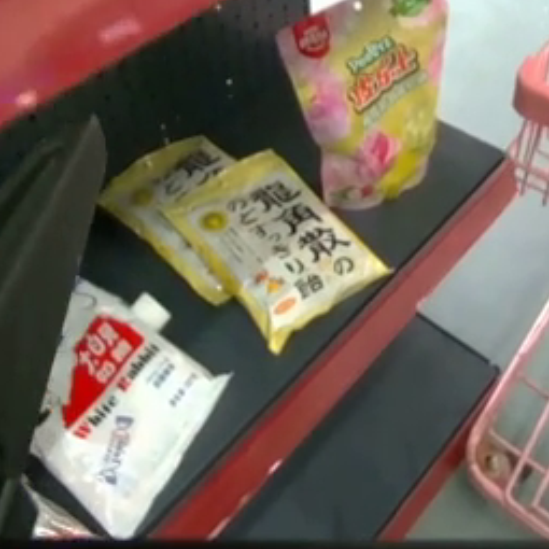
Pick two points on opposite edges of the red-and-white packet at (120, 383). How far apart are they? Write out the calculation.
Real size ≈ 14.7 cm
Edge pixels: (60, 482), (164, 313)
Size in pixels = √((164 − 60)² + (482 − 313)²) = 198 px
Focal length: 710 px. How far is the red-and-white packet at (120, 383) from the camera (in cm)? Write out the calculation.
Distance from the camera = focal length × real size ÷ size in pixels = 710 × 14.7 ÷ 198 = 52.7 cm
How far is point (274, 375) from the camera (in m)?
0.57
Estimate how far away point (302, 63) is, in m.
0.60
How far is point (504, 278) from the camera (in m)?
1.21
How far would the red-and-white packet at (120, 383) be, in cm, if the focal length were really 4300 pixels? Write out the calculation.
Distance from the camera = focal length × real size ÷ size in pixels = 4300 × 14.7 ÷ 198 = 319.2 cm
